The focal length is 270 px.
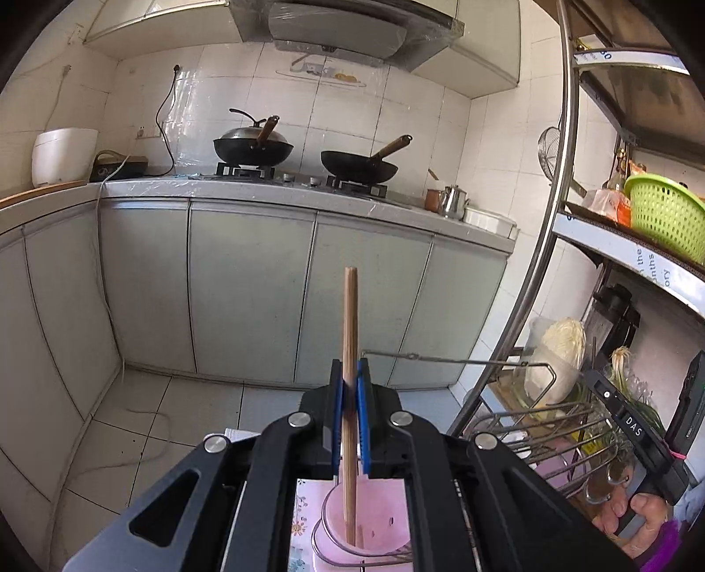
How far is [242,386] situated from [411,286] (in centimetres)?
77.2

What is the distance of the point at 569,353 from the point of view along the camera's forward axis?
0.39 m

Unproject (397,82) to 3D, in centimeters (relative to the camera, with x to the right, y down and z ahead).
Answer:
(24.2, -113.1, 106.4)

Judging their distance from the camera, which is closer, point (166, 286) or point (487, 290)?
point (166, 286)

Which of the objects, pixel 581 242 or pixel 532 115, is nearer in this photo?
pixel 581 242

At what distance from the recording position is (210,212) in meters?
0.70

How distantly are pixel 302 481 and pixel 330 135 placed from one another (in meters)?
1.34

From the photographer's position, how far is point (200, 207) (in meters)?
0.68

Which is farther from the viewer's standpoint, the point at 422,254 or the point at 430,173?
the point at 430,173

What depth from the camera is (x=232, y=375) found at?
3.144 feet

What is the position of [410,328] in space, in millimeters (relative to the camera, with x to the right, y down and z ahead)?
(229, 111, 1014)

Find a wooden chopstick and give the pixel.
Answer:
(350, 352)

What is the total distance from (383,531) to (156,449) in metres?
0.84

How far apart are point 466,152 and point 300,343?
4.266 ft

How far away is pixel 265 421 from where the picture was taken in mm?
891

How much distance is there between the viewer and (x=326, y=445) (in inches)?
2.79

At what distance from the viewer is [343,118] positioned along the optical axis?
3.675ft

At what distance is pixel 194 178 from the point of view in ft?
2.21
